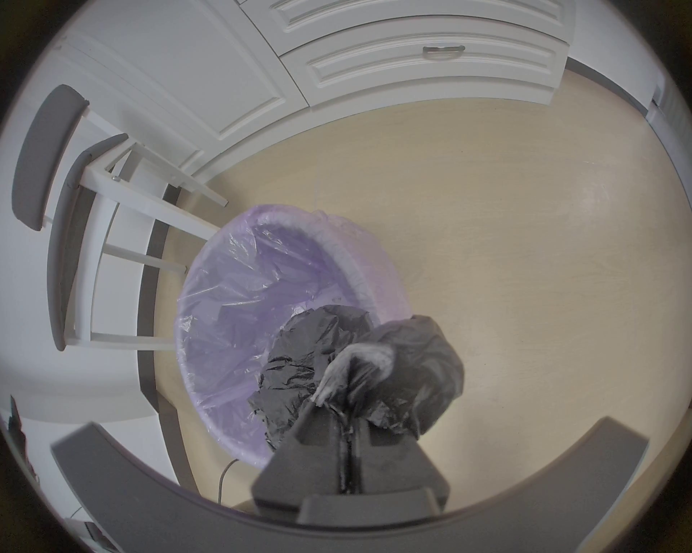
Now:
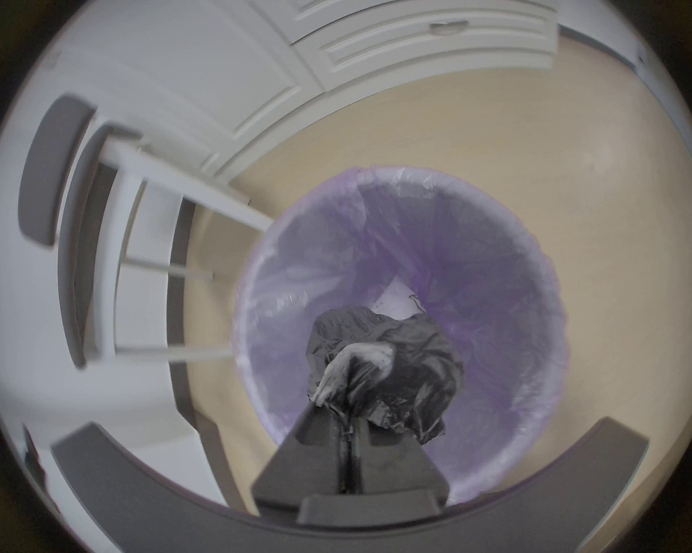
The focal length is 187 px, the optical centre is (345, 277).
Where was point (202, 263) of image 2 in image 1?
[177, 256]
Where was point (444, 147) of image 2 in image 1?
[409, 182]
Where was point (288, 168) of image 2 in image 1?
[264, 178]
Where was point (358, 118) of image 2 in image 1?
[336, 137]
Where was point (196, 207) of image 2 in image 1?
[179, 197]
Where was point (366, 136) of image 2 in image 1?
[339, 159]
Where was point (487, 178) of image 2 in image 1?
[442, 220]
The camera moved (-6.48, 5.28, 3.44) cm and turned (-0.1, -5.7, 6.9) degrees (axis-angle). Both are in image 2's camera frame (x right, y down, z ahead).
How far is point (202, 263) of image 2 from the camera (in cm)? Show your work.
Match in image 1: (177, 256)
Lens distortion: too large to triangulate
Estimated depth ~ 72.7 cm
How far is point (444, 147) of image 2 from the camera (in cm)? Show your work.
Match in image 1: (409, 182)
Lens distortion: too large to triangulate
Estimated depth ~ 32.7 cm
